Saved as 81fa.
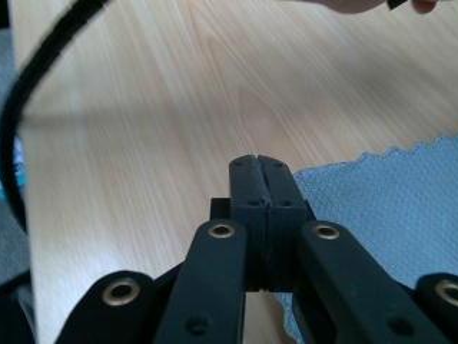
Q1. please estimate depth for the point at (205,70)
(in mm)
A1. 221

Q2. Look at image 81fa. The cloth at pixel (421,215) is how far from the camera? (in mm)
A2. 166

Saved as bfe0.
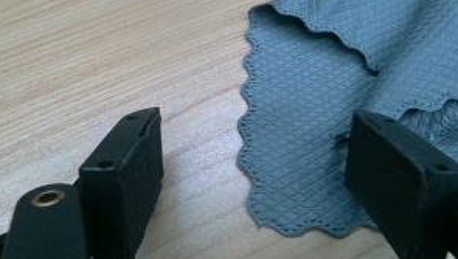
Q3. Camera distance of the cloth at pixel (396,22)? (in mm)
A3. 137

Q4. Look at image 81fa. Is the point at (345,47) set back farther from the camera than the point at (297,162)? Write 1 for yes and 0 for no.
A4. 1

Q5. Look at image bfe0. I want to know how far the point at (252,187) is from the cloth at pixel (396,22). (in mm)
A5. 92

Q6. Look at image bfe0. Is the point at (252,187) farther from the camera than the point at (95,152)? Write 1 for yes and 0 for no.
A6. 1

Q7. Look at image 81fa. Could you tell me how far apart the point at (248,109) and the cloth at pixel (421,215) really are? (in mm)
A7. 117

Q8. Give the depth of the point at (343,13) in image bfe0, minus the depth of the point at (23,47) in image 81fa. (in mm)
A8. -84

